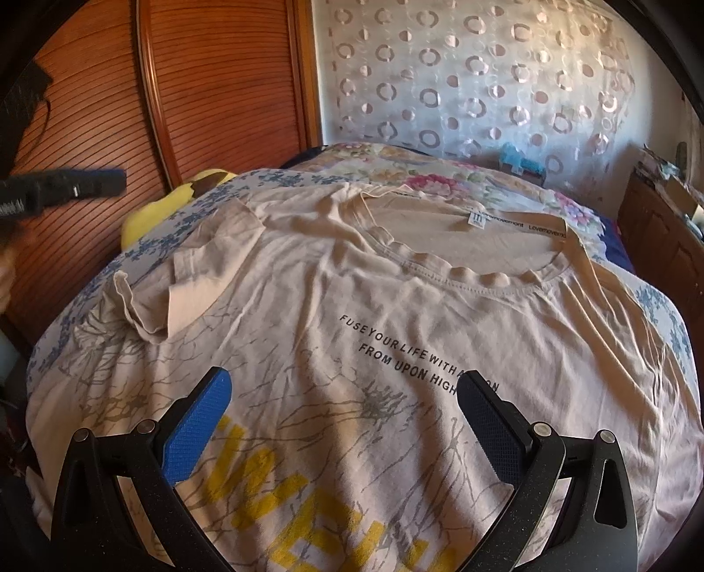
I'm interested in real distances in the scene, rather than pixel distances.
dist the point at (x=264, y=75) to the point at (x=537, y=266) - 115.0 centimeters
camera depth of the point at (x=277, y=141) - 103.1 centimeters
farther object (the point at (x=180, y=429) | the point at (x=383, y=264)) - the point at (x=383, y=264)
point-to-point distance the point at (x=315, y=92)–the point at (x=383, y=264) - 222.1 centimeters
